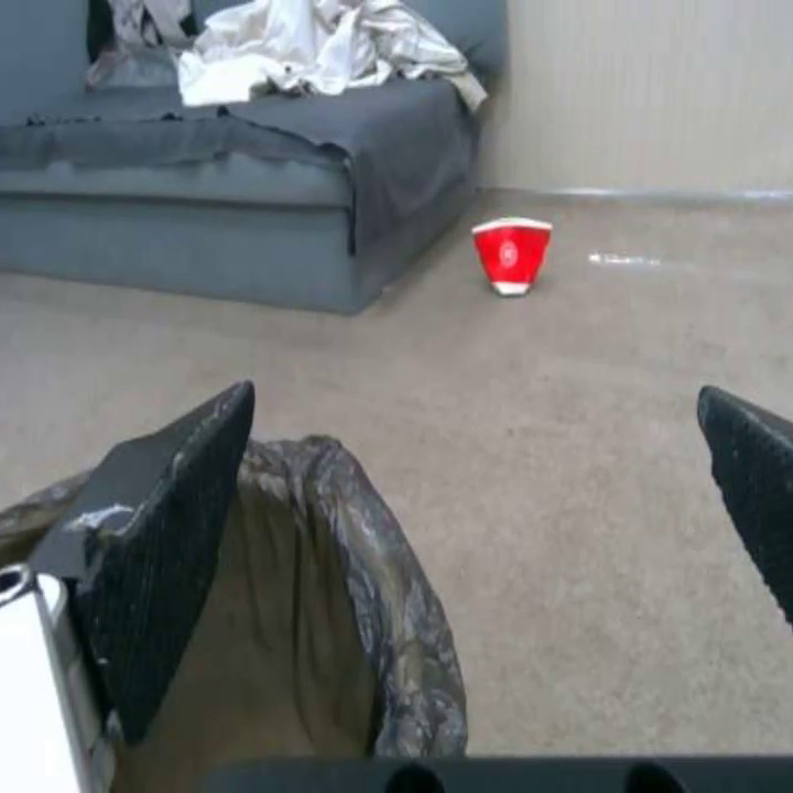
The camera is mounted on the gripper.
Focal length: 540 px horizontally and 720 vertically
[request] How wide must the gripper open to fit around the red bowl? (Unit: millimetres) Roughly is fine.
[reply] Somewhere near 127mm.
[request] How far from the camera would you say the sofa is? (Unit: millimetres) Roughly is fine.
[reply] That's 1084mm.
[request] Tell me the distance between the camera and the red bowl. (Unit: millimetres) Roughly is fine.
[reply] The depth is 1038mm.
